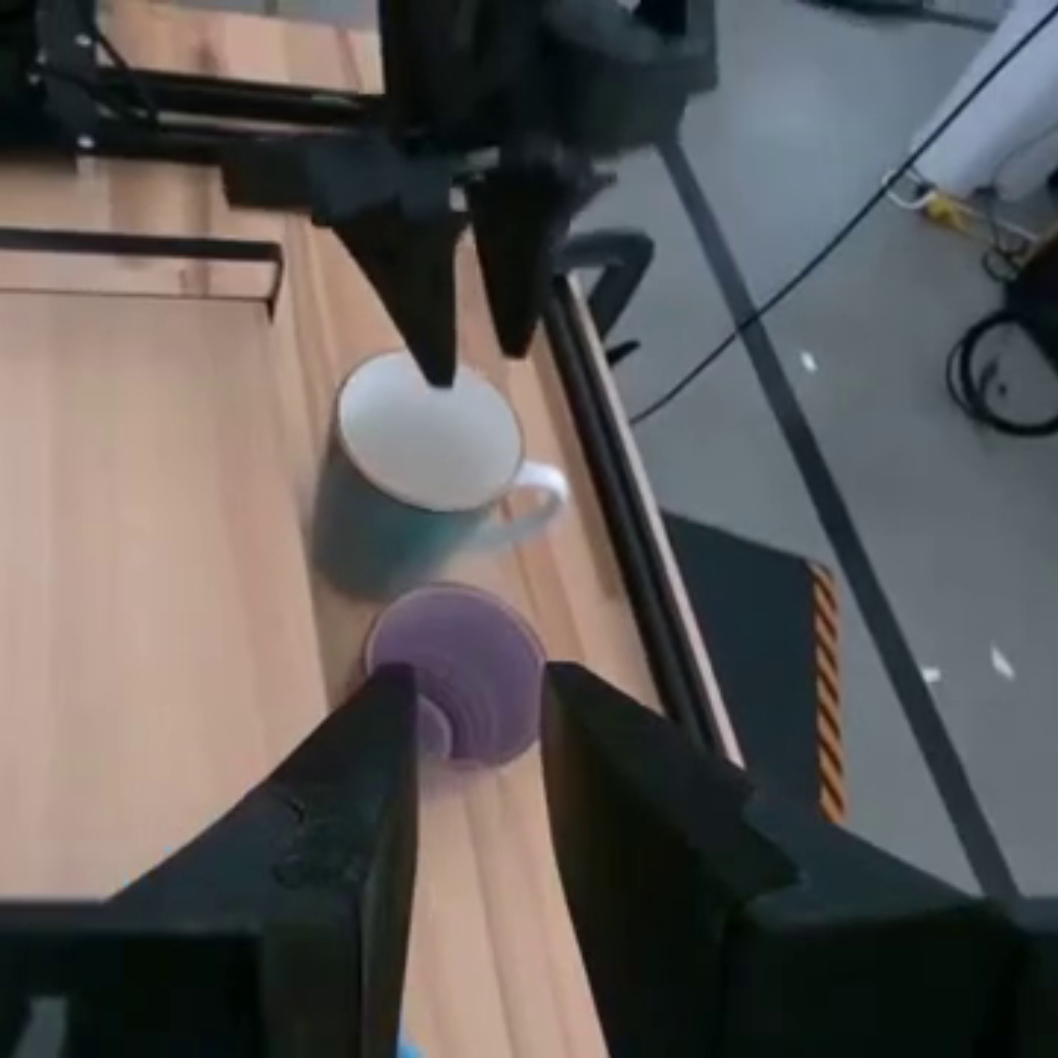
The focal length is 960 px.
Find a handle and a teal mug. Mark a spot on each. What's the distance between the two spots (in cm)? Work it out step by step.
Handle: at (539, 474), depth ≈ 48.5 cm
Teal mug: at (421, 465), depth ≈ 45.2 cm
Difference in the image plane ≈ 6.0 cm
Depth difference = 48.5 - 45.2 = 3.3 cm
Distance = sqrt(difference in the image plane^2 + depth difference^2) = sqrt(6.0^2 + 3.3^2) = 6.8 cm
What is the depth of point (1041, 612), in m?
1.821
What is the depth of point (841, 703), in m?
1.589
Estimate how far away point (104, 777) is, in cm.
31.3
